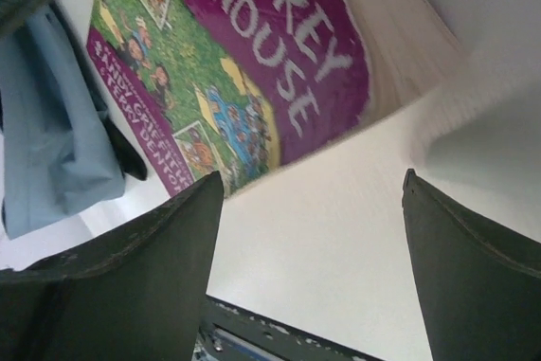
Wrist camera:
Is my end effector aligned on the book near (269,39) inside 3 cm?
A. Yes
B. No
B
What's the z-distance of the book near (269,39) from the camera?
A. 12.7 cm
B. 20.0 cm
A
